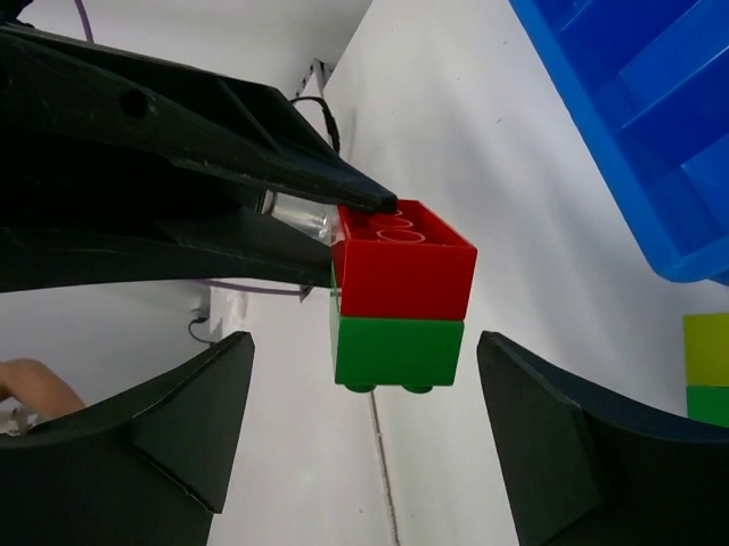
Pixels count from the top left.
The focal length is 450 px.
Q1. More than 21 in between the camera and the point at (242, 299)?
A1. Yes

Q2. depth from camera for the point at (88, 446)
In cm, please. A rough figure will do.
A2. ~6 cm

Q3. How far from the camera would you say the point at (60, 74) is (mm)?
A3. ~117 mm

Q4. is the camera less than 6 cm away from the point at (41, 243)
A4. No

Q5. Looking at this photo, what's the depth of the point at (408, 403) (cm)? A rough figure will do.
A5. ~41 cm

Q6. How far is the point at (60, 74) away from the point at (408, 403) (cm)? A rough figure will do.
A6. ~35 cm

